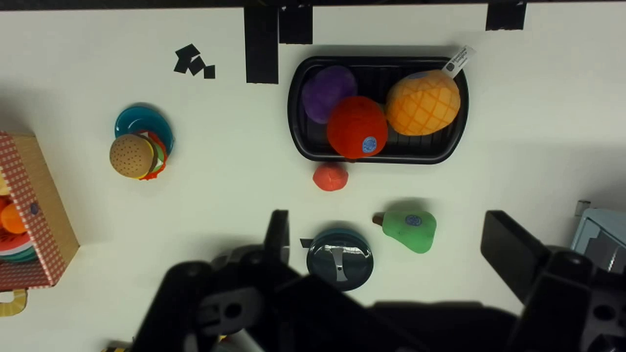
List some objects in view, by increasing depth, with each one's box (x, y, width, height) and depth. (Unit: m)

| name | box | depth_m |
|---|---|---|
| orange toy fruit | [327, 96, 60, 63] | 0.445 |
| orange pineapple plush toy | [386, 70, 74, 66] | 0.459 |
| purple plush toy | [302, 66, 55, 58] | 0.492 |
| black tape piece | [279, 6, 34, 38] | 0.515 |
| black tray | [288, 56, 181, 108] | 0.520 |
| black tape piece | [244, 6, 34, 78] | 0.520 |
| green pear plush toy | [373, 211, 63, 43] | 0.541 |
| orange toy fruit | [313, 163, 35, 29] | 0.541 |
| black tape piece | [175, 44, 26, 17] | 0.543 |
| toy hamburger | [110, 131, 58, 49] | 0.548 |
| black tape piece | [189, 57, 16, 19] | 0.548 |
| black tape piece | [203, 65, 12, 14] | 0.550 |
| black tape piece | [174, 58, 17, 16] | 0.550 |
| red checkered box | [0, 132, 79, 159] | 0.581 |
| blue plate | [115, 106, 59, 49] | 0.586 |

